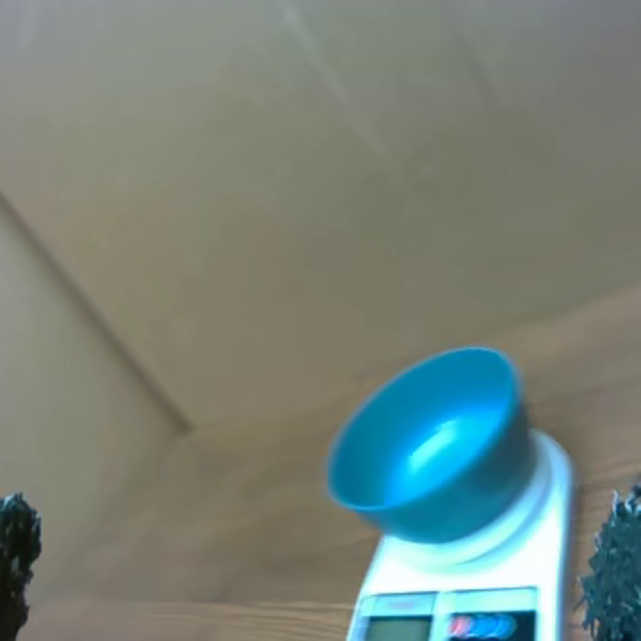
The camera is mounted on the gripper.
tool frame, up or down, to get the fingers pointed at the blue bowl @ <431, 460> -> Down.
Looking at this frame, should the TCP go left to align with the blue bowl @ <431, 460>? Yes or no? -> No.
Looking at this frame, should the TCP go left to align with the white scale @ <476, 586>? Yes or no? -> No.
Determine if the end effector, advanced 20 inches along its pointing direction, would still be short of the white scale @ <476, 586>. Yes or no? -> No.
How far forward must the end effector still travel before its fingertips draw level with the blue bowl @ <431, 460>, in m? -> 0.33 metres.
